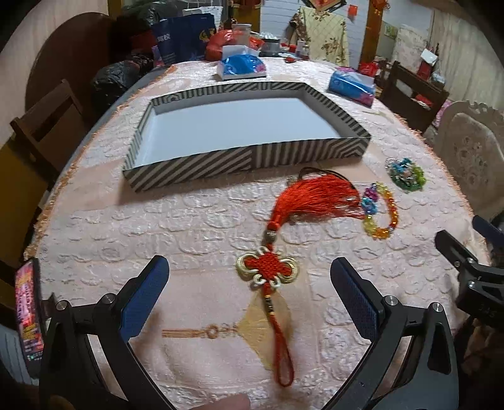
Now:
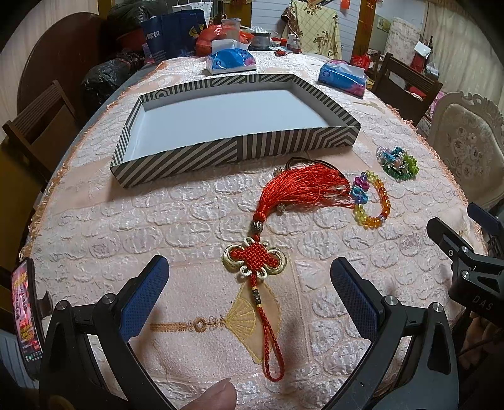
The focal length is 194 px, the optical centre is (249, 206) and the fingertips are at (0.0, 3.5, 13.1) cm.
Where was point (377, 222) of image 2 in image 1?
[385, 233]
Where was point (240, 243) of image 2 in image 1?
[254, 252]
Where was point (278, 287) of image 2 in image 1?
[290, 295]
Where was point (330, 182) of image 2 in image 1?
[342, 193]
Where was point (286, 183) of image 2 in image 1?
[300, 193]
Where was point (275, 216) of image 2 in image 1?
[288, 226]
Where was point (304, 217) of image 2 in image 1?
[316, 227]
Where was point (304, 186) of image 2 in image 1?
[316, 196]
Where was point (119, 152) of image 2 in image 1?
[131, 155]
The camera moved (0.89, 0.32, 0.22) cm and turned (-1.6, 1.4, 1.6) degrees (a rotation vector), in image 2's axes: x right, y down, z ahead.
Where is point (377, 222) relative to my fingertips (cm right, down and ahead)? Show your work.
Same point in image 1: (385, 233)
Lens distortion: too large to triangulate
Depth by eye ≈ 17.9 cm
Right of the camera ≈ 14.0 cm
Down from the camera ≈ 1.8 cm
From the fingertips = (right, down, depth) - fingertips = (14.0, 1.8, 17.9) - (0.0, 3.5, 13.1) = (14.0, -1.7, 4.8) cm
Between the fingers? no
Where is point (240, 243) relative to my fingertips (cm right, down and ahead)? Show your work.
Same point in image 1: (254, 252)
Lens distortion: small
With the camera's turn undone = (254, 252) rotated by (1.6, -1.4, -1.6) degrees = (250, 246)
Parallax in x = 250 - 240 = 10 px
Pixels from centre = 250 - 249 = 1 px
Depth = (focal length * move right - pixels from centre * move ahead) / parallax = (194 * 0.89 - 1 * 0.22) / 10 = (172.66 - 0.22) / 10 = 172.44 / 10 = 17.2 cm
Right of the camera = (x - centre x) * depth / focal length = (240 - 249) * 17.2 / 194 = -0.8 cm
Down from the camera = (y - centre y) * depth / focal length = (243 - 206) * 17.2 / 194 = 3.3 cm
From the fingertips = (right, down, depth) - fingertips = (-0.8, 3.3, 17.2) - (0.0, 3.5, 13.1) = (-0.8, -0.2, 4.1) cm
Between the fingers? no
